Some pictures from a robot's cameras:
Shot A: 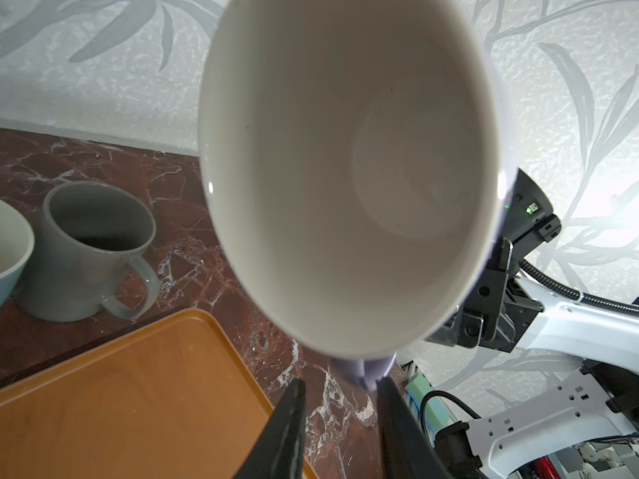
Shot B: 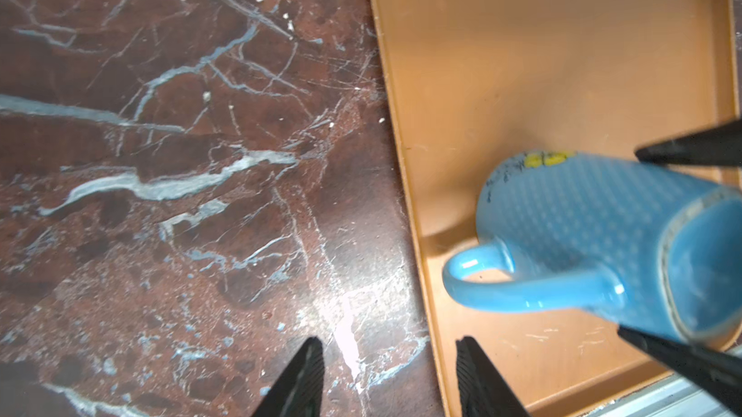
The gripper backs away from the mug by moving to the left.
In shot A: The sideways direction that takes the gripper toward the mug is left.
